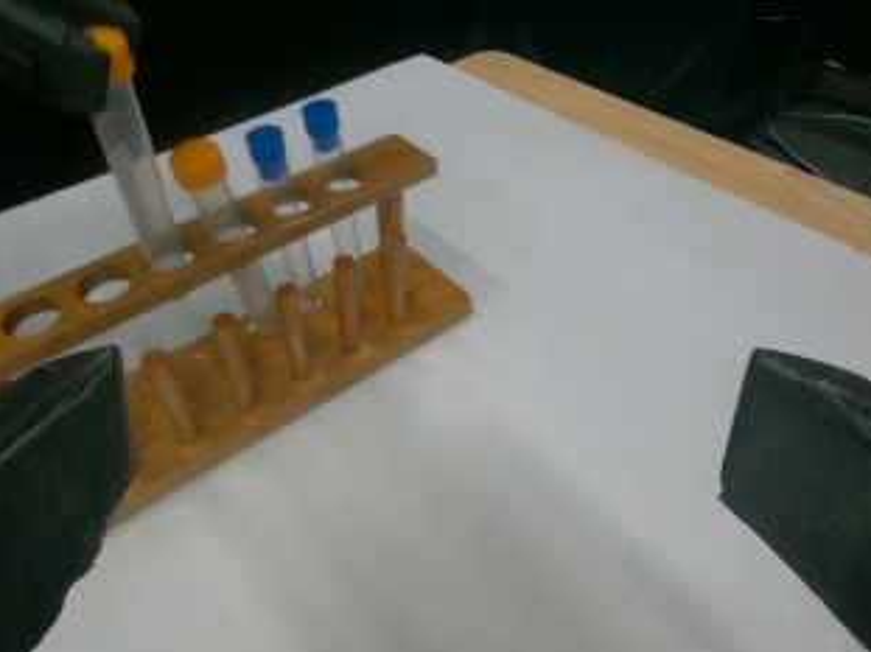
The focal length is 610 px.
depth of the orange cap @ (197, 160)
23.5 cm

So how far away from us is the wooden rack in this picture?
29.8 cm

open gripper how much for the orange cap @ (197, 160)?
1.8 cm

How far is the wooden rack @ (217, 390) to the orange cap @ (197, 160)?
11.4 cm

